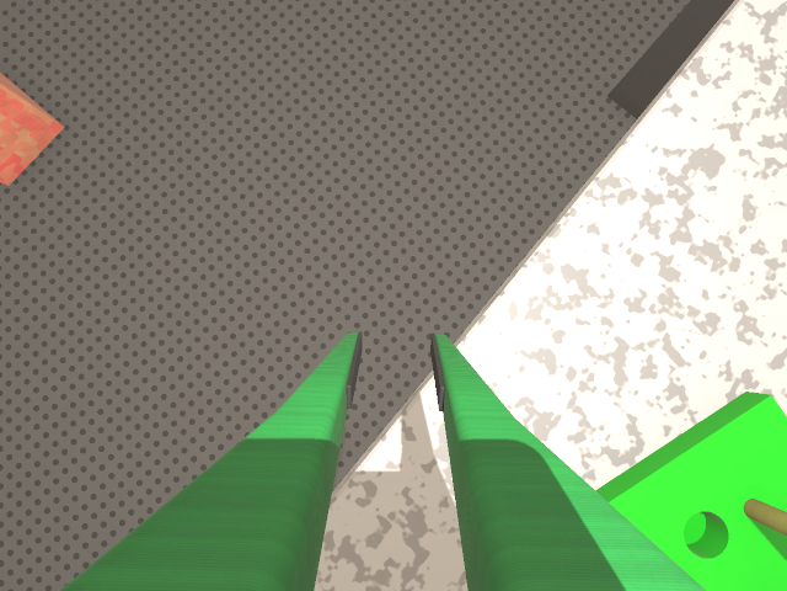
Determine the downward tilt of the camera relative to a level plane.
84°
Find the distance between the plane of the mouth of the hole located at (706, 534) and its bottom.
2 cm
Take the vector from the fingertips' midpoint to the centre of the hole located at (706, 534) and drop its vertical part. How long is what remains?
20 cm
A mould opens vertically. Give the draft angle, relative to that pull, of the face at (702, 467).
90°
